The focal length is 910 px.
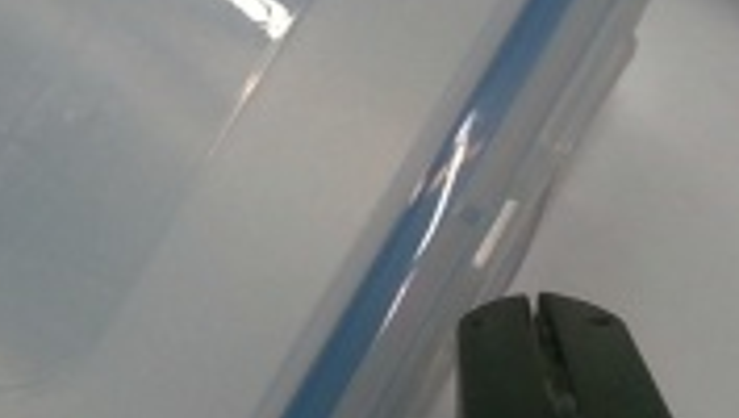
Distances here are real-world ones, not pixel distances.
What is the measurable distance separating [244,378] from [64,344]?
1.46 inches

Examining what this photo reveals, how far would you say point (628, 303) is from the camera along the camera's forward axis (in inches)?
6.15

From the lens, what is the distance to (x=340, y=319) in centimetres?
16.5

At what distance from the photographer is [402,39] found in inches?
7.19

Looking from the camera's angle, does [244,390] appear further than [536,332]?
Yes

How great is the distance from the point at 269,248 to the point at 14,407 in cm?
5.7

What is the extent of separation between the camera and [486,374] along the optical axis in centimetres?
9.3

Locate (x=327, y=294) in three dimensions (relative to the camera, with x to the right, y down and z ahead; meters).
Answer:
(-0.007, 0.016, 0.170)

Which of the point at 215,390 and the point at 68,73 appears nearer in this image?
the point at 215,390

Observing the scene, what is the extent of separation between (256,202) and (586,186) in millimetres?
63

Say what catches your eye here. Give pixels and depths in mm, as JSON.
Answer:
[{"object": "container", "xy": [56, 135], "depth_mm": 193}]

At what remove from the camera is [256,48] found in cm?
18.9

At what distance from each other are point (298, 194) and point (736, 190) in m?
0.08

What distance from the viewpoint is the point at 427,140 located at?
0.571 feet

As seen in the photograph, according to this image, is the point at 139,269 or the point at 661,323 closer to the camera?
the point at 661,323

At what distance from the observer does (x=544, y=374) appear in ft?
0.31

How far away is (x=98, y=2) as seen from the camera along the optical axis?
200mm

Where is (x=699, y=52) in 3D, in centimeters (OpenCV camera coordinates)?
(6.1, -2.9, 16.8)
